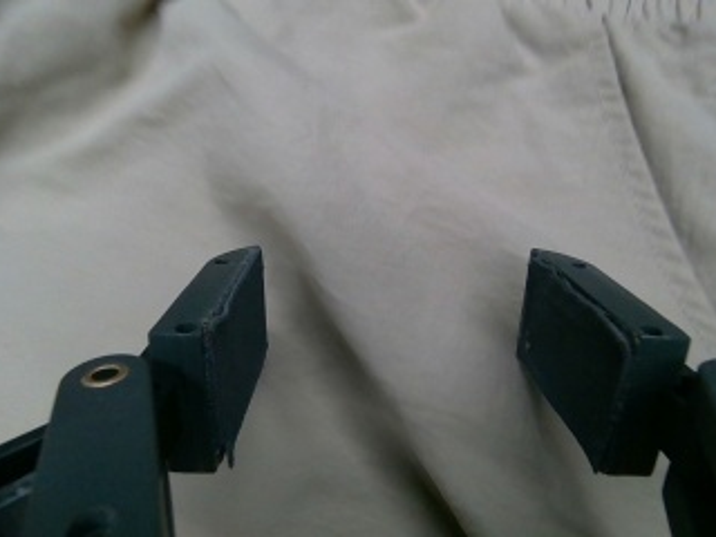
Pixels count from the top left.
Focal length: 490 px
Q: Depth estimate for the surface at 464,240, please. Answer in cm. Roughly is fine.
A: About 12 cm.
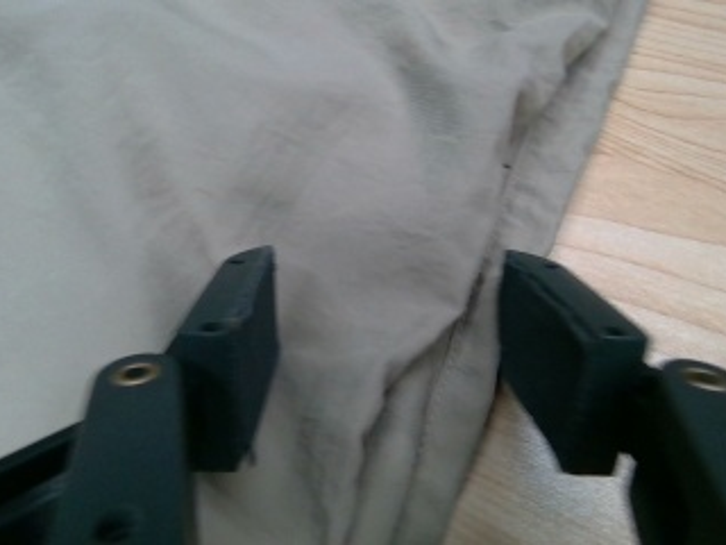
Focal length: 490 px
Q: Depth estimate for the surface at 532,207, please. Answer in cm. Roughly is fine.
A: About 11 cm.
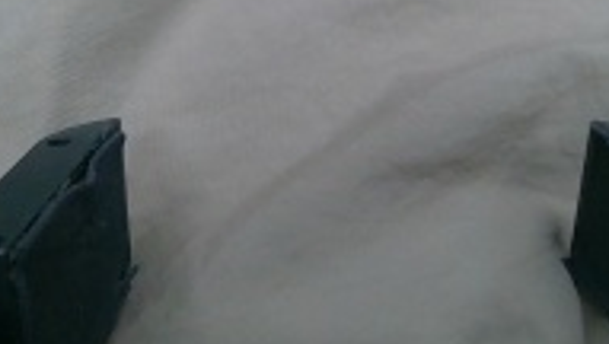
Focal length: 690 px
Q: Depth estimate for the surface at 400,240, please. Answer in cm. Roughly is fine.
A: About 10 cm.
